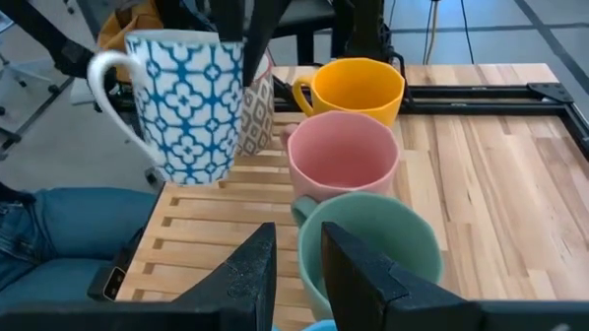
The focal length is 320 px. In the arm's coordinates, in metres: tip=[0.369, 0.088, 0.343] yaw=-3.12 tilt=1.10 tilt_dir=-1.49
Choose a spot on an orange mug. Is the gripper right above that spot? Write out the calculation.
Orange mug: pixel (358, 89)
Where the gripper would land: (308, 319)
Offset right in the picture: about 0.071 m
Offset up in the picture: about 0.242 m
Picture right, in the arm's axes = (cos(yaw), sin(yaw)) = (cos(-3.12), sin(-3.12)) = (-1.000, -0.022)
Picture up, in the arm's axes = (-sin(yaw), cos(yaw)) = (0.022, -1.000)
Move = offset right * picture right + offset up * picture up = 0.071 * (-1.000, -0.022) + 0.242 * (0.022, -1.000) = (-0.066, -0.244) m
Goal = tip + move = (0.369, 0.088) + (-0.066, -0.244) = (0.303, -0.156) m
Distance to move = sqrt((-0.066)^2 + (-0.244)^2) = 0.253 m
Lined up (within 0.02 m)? 0.253 >= 0.02, so no
